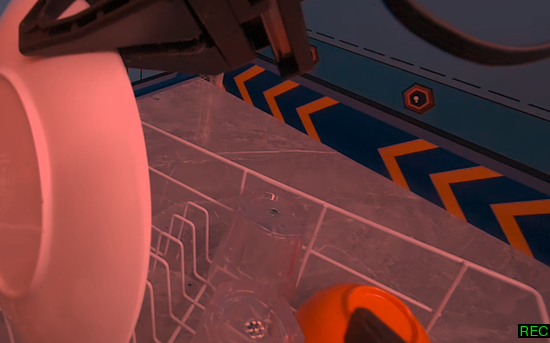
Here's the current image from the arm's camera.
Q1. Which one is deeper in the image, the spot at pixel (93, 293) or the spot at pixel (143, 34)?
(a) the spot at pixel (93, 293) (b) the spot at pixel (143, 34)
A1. a

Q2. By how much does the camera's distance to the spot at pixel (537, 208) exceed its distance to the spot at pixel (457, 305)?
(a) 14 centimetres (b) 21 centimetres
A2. a

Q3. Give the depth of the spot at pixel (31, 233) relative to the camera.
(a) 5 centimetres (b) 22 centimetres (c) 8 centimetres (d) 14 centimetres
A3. d

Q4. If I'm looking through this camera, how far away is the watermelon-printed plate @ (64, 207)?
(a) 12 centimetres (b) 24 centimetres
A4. a

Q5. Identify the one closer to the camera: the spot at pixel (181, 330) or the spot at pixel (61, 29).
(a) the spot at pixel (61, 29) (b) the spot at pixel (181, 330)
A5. a

